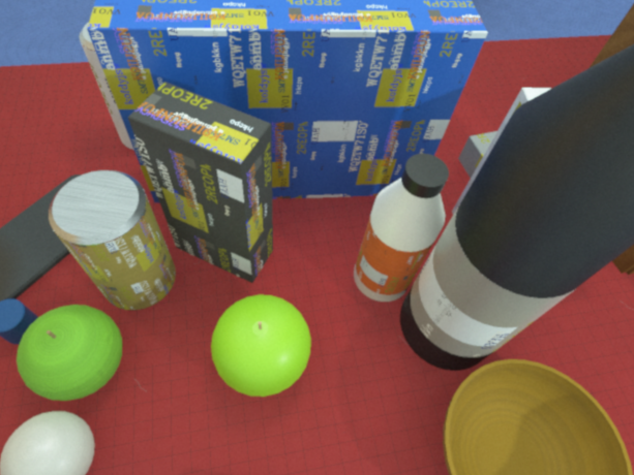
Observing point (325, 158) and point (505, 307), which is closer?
point (505, 307)

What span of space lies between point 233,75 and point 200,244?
0.152m

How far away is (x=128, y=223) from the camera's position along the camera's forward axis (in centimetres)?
31.2

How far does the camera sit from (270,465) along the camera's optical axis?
1.137ft

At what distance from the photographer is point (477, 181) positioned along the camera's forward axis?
26.0cm

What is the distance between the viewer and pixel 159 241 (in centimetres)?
36.3

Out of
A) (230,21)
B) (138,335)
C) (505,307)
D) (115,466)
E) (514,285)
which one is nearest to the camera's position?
(514,285)

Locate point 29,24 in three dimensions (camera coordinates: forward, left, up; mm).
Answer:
(1919, 1241, 922)

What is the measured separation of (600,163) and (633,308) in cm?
33.4

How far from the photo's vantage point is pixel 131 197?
322 millimetres

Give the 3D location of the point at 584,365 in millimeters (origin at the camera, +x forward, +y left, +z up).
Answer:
(409, -244, -116)

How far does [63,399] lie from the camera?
1.082ft

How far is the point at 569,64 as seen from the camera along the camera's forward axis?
65.0 cm

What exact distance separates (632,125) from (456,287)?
147 mm

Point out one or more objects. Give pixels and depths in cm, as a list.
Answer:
- bottle [401,229]: 33.0 cm
- box [300,70]: 34.4 cm
- can [114,238]: 30.7 cm

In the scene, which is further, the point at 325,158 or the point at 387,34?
the point at 325,158

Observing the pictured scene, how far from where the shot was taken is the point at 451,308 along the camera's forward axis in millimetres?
317

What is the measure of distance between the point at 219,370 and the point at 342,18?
0.909ft
